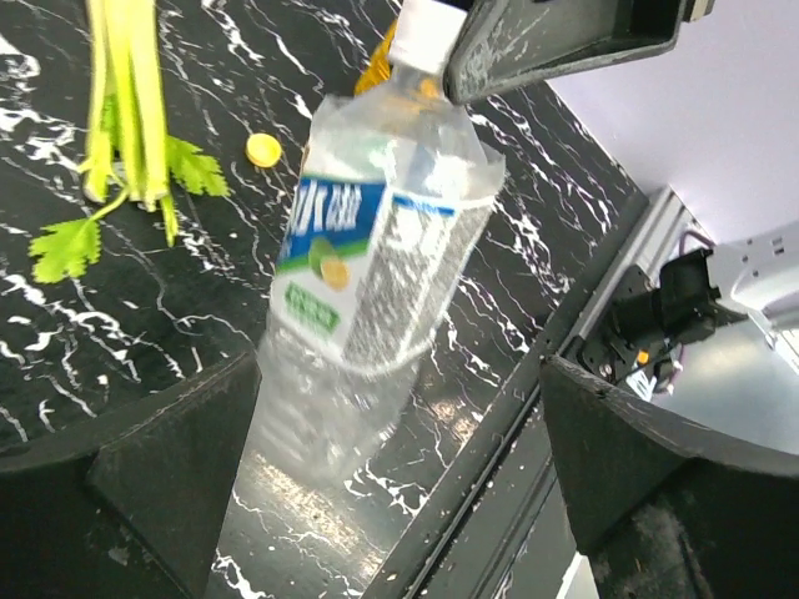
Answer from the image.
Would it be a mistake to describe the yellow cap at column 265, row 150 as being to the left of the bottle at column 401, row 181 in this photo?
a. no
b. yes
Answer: a. no
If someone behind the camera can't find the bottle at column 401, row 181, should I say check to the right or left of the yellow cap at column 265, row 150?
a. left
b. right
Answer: b. right
